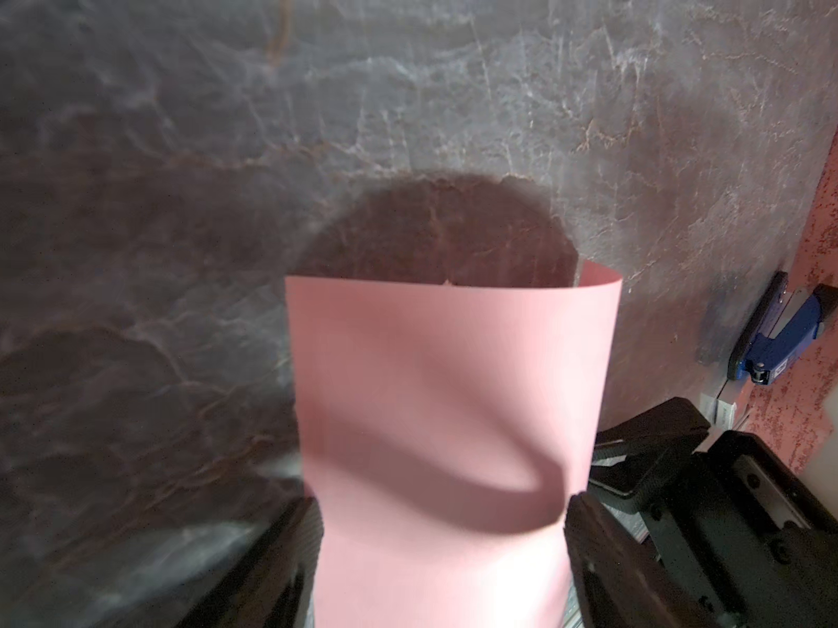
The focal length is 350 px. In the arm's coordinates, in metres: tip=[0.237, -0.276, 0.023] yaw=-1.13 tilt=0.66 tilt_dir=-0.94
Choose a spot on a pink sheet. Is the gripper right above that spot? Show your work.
Pink sheet: at (452, 511)
Going straight down, the gripper lands at: (441, 507)
Offset right in the picture: about 0.003 m
Offset up in the picture: about -0.003 m
Picture right, in the arm's axes = (cos(yaw), sin(yaw)) = (cos(-1.13), sin(-1.13)) = (0.427, -0.904)
Picture up, in the arm's axes = (-sin(yaw), cos(yaw)) = (0.904, 0.427)
Move = offset right * picture right + offset up * picture up = 0.003 * (0.427, -0.904) + (-0.003) * (0.904, 0.427) = (-0.001, -0.004) m
New position = tip + move = (0.237, -0.276) + (-0.001, -0.004) = (0.236, -0.280) m
Length of the move = sqrt((-0.001)^2 + (-0.004)^2) = 0.004 m
Lined up (within 0.02 m)? 0.004 < 0.02, so yes
